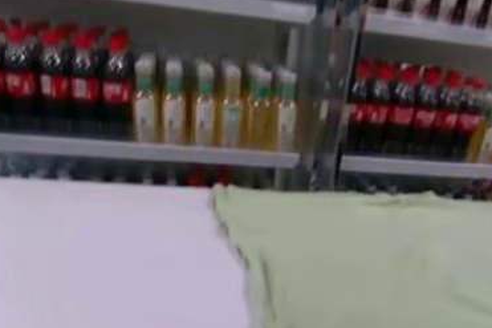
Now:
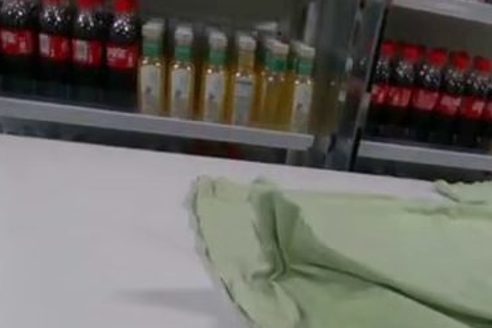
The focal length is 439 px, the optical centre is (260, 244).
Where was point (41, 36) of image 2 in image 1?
[43, 77]
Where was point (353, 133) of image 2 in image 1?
[335, 150]
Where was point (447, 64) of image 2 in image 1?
[420, 81]
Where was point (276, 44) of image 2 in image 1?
[260, 72]
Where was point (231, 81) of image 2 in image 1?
[220, 108]
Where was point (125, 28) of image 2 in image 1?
[119, 65]
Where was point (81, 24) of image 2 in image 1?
[79, 64]
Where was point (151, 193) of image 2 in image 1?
[154, 226]
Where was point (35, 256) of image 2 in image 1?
[65, 288]
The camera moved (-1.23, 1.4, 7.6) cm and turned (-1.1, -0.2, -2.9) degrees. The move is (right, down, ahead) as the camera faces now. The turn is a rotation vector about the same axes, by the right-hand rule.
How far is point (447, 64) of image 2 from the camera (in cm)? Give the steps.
Same point in image 1: (420, 81)
Lens distortion: small
Corrected for the turn = (420, 81) rotated by (1.1, 0.2, 2.9) degrees = (431, 80)
Parallax in x = 431 - 447 = -16 px
Pixels from centre = 431 - 260 = 171 px
Depth = (focal length · move right - pixels from centre · move ahead) / parallax = (439 · (-1.23) - 171 · 7.6) / (-16) = (-539.97 - 1299.6) / (-16) = -1839.57 / (-16) = 115.0 cm
